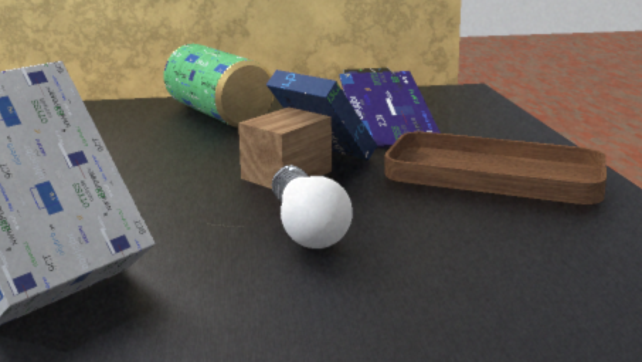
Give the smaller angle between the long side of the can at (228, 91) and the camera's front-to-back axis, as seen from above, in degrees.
36
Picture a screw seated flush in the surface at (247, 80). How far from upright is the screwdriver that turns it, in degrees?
90
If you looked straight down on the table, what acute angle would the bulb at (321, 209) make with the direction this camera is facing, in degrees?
21
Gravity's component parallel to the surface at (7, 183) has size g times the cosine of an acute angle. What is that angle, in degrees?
40
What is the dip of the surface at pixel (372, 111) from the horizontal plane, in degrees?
17
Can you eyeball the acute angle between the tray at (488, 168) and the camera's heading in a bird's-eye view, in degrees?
69
